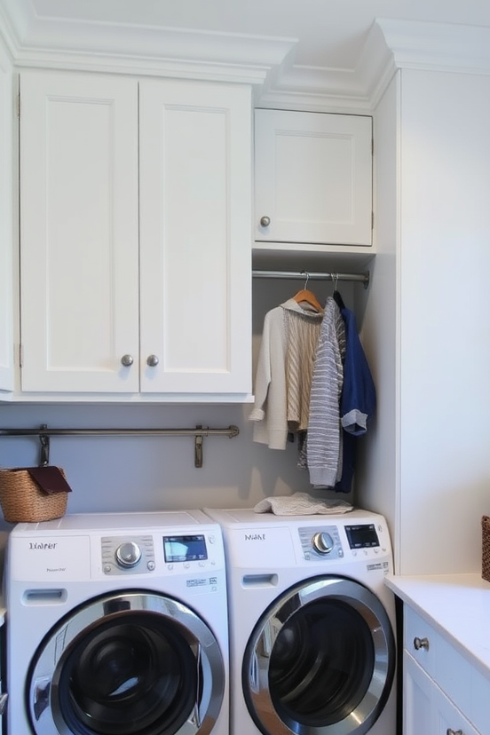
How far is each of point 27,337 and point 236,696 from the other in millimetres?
1236

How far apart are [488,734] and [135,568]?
1.01 metres

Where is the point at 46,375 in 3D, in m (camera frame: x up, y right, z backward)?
(-0.04, -0.60, -2.19)

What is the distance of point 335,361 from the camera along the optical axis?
7.56 ft

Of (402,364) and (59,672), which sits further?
(402,364)

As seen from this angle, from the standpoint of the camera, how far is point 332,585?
1.95 metres

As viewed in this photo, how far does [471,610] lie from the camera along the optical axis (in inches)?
64.7

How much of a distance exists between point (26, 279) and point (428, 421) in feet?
4.23

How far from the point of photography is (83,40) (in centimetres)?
229

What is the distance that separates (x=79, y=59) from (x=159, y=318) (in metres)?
0.79

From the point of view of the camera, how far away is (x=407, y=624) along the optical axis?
1.93 meters

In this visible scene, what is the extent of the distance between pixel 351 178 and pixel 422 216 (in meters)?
0.38

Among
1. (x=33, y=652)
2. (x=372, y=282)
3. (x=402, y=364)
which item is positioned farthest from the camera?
(x=372, y=282)

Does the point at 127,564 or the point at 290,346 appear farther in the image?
the point at 290,346

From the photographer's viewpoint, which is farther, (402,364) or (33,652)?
(402,364)

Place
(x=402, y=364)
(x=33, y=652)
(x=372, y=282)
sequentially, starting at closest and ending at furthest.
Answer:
(x=33, y=652), (x=402, y=364), (x=372, y=282)

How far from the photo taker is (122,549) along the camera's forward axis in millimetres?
1874

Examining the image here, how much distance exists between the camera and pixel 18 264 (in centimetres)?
221

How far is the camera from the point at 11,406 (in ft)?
8.30

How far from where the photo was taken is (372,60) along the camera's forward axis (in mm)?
2342

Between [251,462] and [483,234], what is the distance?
114 centimetres

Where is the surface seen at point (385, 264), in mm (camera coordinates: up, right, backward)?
(329, 465, -2322)

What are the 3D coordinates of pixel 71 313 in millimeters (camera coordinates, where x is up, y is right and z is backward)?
(150, -524, -2225)
